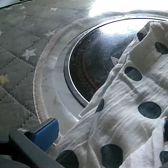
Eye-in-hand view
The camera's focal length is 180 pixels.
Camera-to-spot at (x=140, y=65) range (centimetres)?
19.3 cm
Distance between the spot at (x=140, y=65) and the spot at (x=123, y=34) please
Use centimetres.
9.9 cm
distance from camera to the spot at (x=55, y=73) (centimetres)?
23.2 cm
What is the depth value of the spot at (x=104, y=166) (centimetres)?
12.7 cm
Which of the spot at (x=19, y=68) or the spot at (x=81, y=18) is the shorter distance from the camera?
The spot at (x=19, y=68)
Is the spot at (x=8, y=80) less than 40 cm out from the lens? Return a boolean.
True
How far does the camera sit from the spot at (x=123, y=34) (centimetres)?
27.4 cm
